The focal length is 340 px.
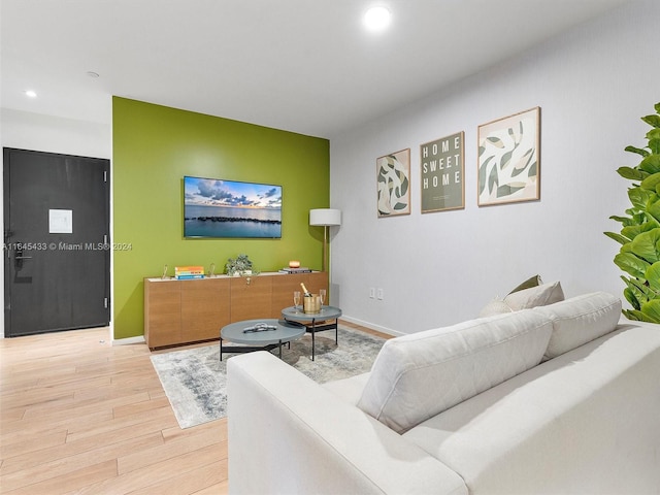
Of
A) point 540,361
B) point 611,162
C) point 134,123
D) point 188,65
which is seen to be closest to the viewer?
point 540,361

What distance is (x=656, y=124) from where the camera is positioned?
1.91 metres

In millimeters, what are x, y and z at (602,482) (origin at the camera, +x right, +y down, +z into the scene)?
(838, 721, 1042)

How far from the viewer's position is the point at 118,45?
2746 millimetres

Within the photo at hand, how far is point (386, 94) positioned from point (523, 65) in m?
1.31

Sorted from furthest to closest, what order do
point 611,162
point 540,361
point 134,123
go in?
point 134,123, point 611,162, point 540,361

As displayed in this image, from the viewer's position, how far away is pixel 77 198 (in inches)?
171

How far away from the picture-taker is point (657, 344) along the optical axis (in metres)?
1.39

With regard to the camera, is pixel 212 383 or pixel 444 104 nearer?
pixel 212 383

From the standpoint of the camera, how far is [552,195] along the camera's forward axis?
2645 mm

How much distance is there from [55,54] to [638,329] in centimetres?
444

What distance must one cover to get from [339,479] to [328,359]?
258 cm

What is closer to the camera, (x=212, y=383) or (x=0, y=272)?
(x=212, y=383)

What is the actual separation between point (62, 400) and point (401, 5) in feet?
11.9

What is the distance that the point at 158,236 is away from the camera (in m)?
3.96

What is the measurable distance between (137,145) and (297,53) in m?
2.17

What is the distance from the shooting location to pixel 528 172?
279 cm

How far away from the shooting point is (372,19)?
241 cm

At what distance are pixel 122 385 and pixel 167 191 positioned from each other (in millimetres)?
2216

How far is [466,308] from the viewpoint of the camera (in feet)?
10.7

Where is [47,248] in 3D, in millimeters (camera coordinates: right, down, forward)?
(-3477, 6, 4180)

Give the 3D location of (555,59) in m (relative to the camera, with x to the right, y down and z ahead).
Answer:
(1.75, -1.46, 2.63)

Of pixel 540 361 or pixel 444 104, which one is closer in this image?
pixel 540 361
